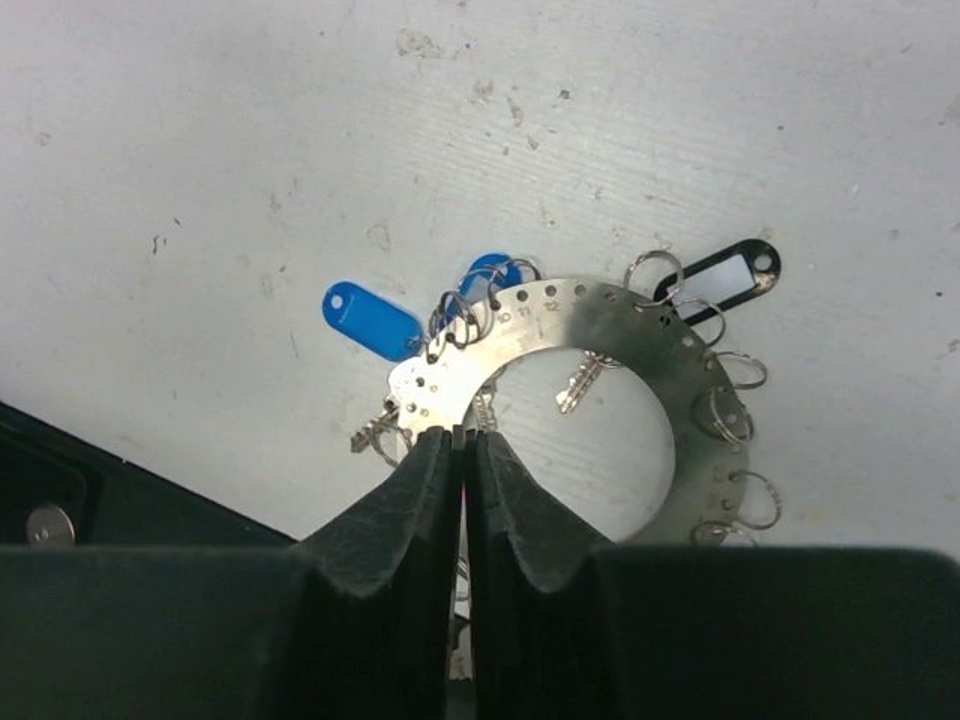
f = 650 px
Prompt: Suppose wrapping paper unrolled sideways across the frame reached the blue tag located at (360, 314) first and the silver key located at (596, 363) second. Which edge, left or right, did it start at?
Response: left

Prompt: Keeping the blue tag located at (360, 314) visible while masking the silver key located at (596, 363), from which side of the image should a card slide in: right or left?
Response: right

